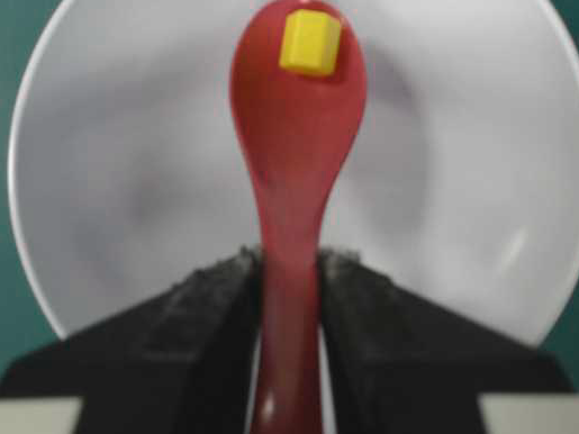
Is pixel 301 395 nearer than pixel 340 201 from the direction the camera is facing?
Yes

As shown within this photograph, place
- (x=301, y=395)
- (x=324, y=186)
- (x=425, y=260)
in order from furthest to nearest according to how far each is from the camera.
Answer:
(x=425, y=260) → (x=324, y=186) → (x=301, y=395)

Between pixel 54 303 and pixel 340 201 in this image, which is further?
pixel 340 201

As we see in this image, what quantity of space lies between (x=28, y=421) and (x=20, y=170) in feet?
0.433

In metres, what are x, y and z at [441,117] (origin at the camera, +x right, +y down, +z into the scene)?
(0.049, -0.032, 0.234)

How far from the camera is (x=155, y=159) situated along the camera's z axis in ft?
0.775

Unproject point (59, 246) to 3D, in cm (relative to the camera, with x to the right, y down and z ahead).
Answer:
(-6.3, 0.8, 20.0)

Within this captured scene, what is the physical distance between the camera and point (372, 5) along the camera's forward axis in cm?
22.8

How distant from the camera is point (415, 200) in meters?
0.235

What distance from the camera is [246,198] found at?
0.241 m

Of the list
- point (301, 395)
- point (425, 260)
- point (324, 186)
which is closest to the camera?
point (301, 395)

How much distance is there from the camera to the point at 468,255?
0.214m

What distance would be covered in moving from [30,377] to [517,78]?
0.541ft

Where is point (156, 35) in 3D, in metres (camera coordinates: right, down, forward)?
(-0.040, -0.055, 0.223)

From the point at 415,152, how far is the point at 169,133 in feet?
0.264

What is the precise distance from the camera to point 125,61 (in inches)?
8.63

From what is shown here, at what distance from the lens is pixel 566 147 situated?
19.0 centimetres

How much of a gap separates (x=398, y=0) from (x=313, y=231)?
0.305ft

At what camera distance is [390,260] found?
234mm

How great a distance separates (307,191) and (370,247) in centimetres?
7.0

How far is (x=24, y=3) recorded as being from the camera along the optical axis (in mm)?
267

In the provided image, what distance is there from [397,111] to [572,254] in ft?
0.273
